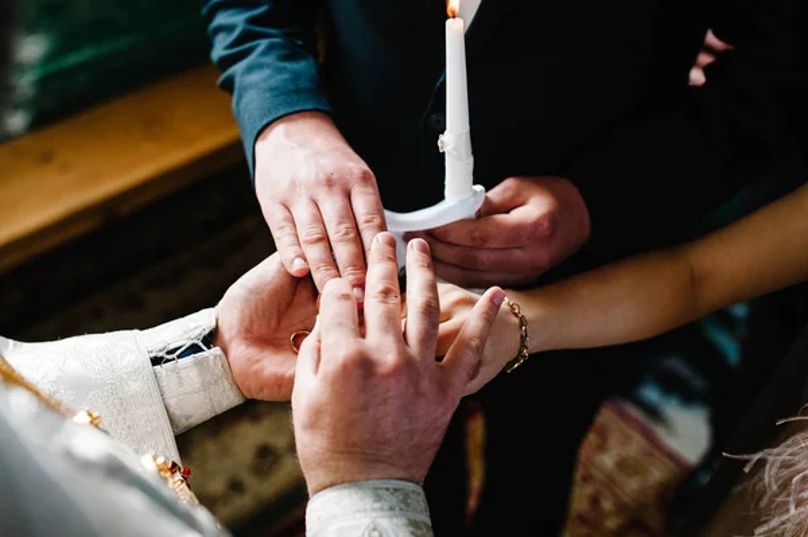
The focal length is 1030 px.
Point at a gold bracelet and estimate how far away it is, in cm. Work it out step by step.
Pixel: (523, 338)
Opposite edges: (516, 303), (520, 365)
Size in the image = √((520 − 516)² + (365 − 303)²) = 62 px
Real size ≈ 5.3 cm
Depth = focal length × real size ÷ size in the image = 1030 × 5.3 ÷ 62 = 88.0 cm
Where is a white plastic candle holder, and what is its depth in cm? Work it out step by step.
Pixel: (432, 218)
Opposite edges: (393, 236), (484, 194)
Size in the image = √((484 − 393)² + (236 − 194)²) = 100 px
Real size ≈ 8.2 cm
Depth = focal length × real size ÷ size in the image = 1030 × 8.2 ÷ 100 = 84.5 cm
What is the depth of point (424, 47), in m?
0.897
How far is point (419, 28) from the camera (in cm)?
88.7
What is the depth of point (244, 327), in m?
0.867
